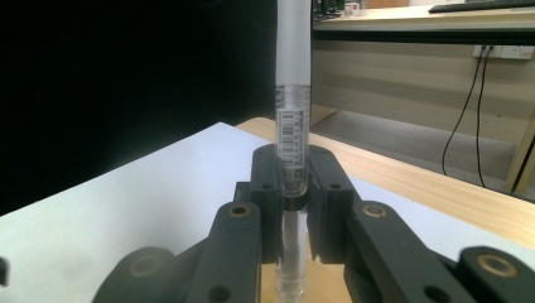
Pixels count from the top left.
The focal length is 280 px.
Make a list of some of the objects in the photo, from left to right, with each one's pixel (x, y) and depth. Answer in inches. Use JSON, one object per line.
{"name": "white paper sheet", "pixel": [59, 248], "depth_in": 12.5}
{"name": "white power outlet", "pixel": [496, 52], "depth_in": 40.4}

